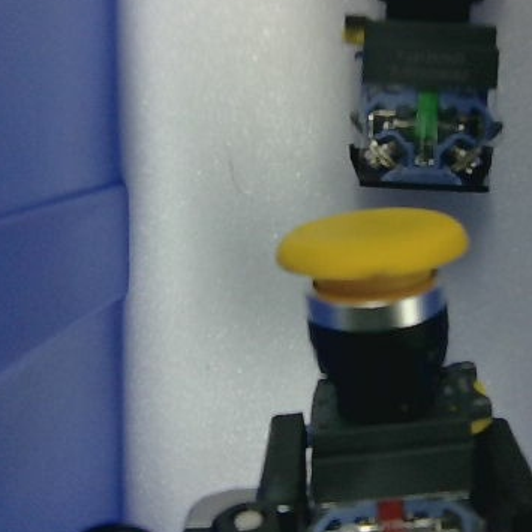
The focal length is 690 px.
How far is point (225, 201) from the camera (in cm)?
20.3
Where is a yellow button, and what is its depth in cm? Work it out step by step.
Location: (387, 243)
Opposite edges: (280, 245), (466, 245)
Span in pixels = 466 − 280 = 186 px
Actual span ≈ 3.9 cm
Depth = focal length × actual span ÷ span in pixels = 690 × 3.9 ÷ 186 = 14.5 cm
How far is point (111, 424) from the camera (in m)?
0.201
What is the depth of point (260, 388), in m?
0.210
